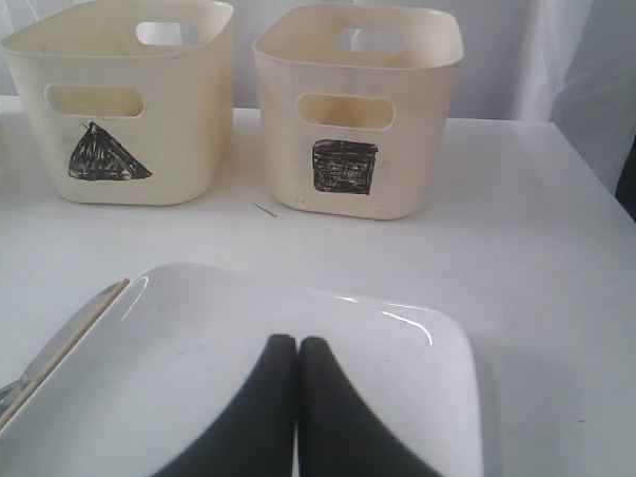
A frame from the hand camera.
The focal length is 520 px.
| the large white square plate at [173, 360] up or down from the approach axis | down |
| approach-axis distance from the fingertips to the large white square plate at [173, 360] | 21.5 centimeters |
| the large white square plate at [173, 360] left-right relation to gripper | left |
